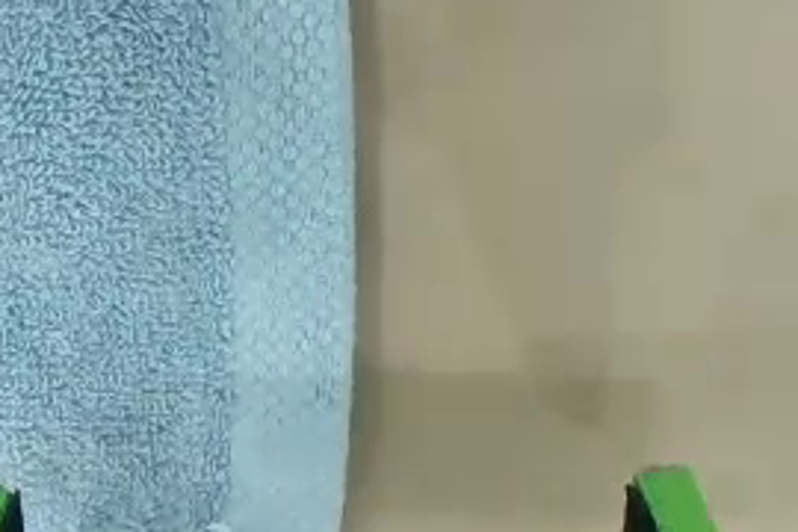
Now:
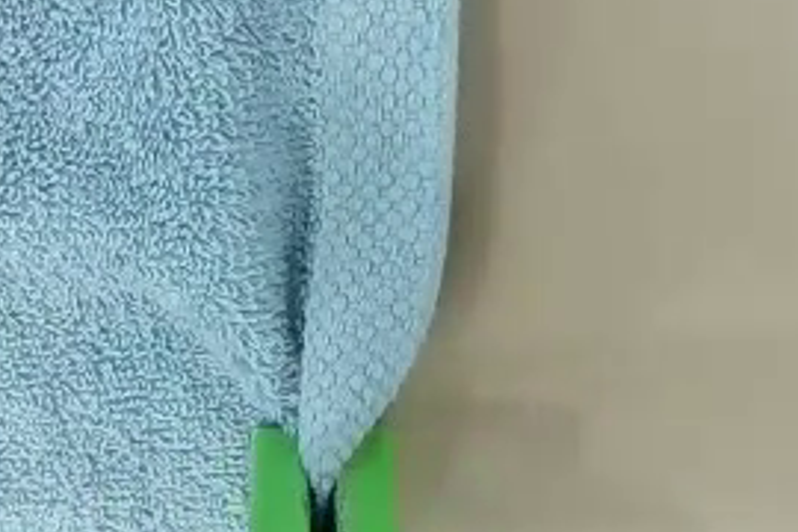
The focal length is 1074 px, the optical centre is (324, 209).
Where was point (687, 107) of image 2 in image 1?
[555, 97]
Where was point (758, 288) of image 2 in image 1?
[629, 275]
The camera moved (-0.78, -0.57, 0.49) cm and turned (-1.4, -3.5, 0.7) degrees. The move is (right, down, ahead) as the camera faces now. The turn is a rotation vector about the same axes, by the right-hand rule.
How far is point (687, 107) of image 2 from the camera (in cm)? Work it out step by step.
Match in image 1: (555, 97)
Lens distortion: too large to triangulate
Depth ≈ 13.5 cm
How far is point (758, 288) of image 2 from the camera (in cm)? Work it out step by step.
Match in image 1: (629, 275)
Lens distortion: too large to triangulate
Depth ≈ 14.2 cm
